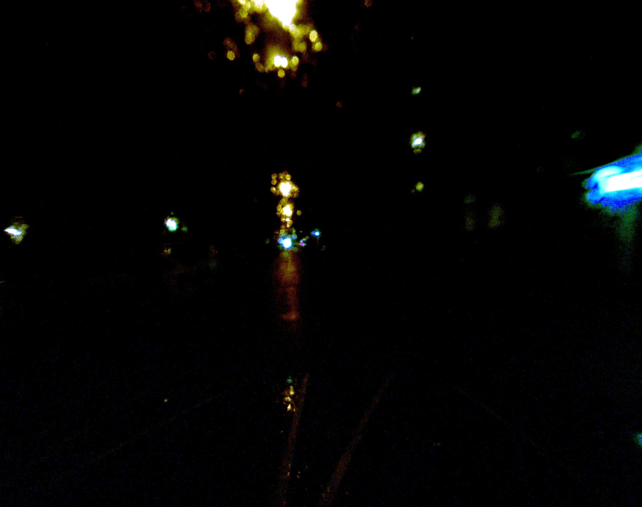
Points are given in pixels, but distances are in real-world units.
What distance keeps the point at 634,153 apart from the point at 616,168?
134 cm

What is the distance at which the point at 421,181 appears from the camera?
51.1 ft

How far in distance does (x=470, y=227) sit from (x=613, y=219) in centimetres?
560

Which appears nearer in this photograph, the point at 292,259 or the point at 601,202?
the point at 601,202

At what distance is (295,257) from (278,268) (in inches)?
370

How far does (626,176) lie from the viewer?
20.3 feet

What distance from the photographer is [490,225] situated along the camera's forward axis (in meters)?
10.9

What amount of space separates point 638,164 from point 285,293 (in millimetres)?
8572

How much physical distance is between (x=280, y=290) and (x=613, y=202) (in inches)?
363

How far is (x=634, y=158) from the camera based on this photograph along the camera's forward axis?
520 cm

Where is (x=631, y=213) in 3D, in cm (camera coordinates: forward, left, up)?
(652, -746, 96)

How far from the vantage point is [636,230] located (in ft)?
21.5

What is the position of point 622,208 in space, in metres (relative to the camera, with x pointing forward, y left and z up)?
(6.40, -7.10, 1.08)

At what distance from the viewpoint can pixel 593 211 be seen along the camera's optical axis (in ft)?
22.7

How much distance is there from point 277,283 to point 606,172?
976 cm

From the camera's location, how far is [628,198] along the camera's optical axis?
252 inches

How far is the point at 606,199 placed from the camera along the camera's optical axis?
6629mm

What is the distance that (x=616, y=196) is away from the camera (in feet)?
19.9

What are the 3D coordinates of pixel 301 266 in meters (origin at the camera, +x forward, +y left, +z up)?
(16.68, 1.44, -0.90)
